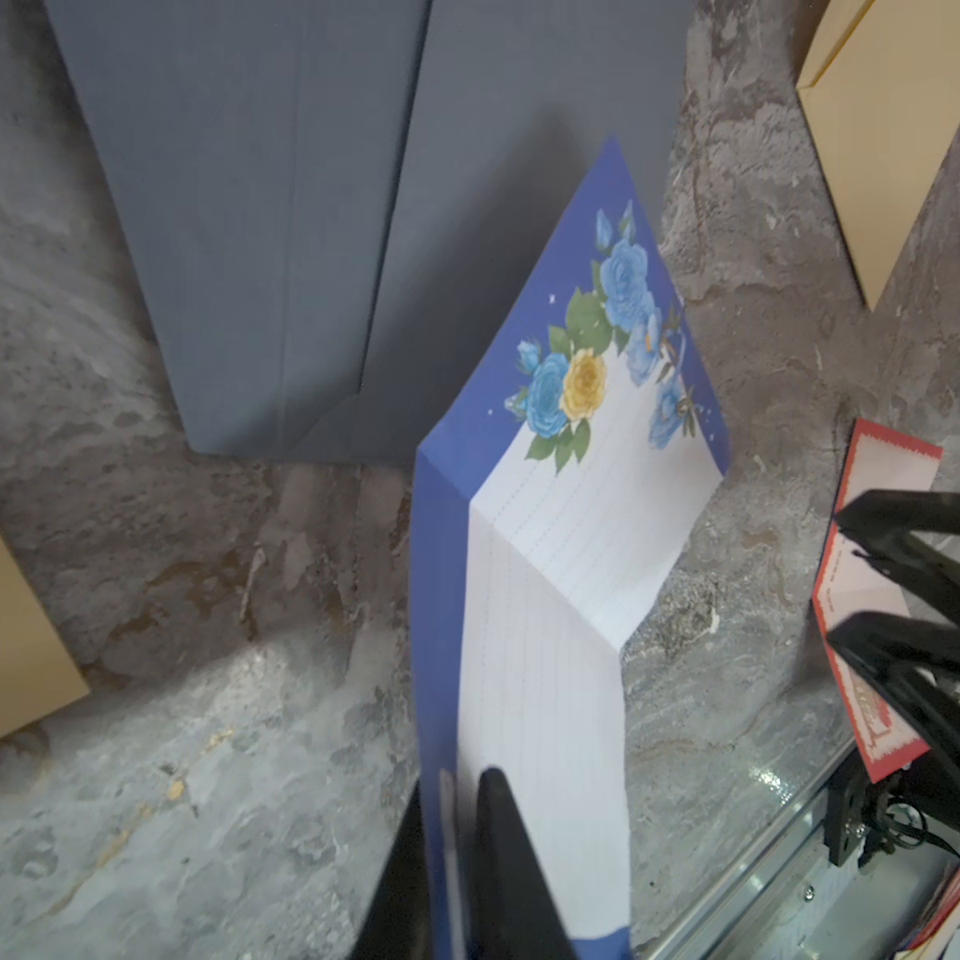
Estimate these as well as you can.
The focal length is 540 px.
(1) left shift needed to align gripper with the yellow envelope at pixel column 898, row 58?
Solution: No
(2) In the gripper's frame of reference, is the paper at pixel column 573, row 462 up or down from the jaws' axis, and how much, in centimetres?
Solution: Up: 2.9cm
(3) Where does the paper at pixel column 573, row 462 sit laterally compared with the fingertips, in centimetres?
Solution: Right: 2.8cm
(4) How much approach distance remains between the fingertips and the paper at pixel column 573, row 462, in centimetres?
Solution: 7.0cm
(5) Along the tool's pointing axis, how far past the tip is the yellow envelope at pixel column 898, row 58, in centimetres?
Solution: 20.9cm
